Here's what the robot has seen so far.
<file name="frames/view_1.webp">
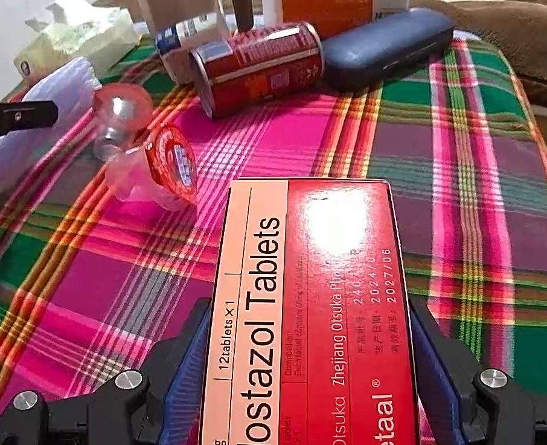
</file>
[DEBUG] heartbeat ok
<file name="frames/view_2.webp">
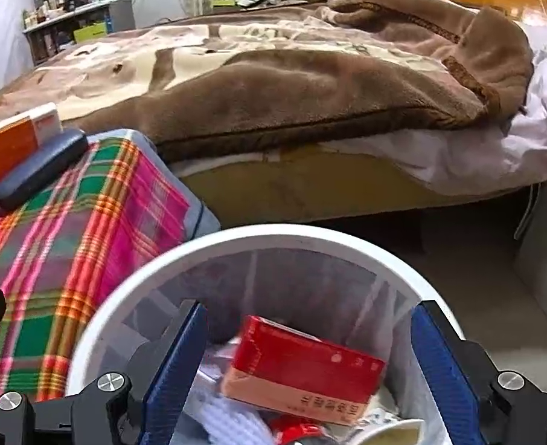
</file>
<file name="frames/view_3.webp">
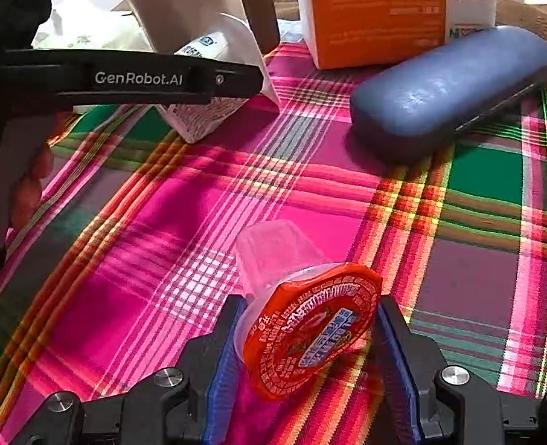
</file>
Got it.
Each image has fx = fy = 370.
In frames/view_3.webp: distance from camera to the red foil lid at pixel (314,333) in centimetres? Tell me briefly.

9.6 centimeters.

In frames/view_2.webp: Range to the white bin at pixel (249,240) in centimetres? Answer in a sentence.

It's about 28.1 centimeters away.

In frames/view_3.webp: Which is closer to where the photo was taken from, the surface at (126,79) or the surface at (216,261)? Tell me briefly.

The surface at (126,79).

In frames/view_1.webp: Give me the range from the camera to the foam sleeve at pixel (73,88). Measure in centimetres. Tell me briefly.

About 21.9 centimeters.

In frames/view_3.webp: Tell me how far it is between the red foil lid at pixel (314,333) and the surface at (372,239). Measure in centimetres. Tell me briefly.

Estimated: 6.1 centimeters.

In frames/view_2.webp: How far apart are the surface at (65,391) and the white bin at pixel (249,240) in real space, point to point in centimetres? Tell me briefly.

Close to 17.3 centimeters.

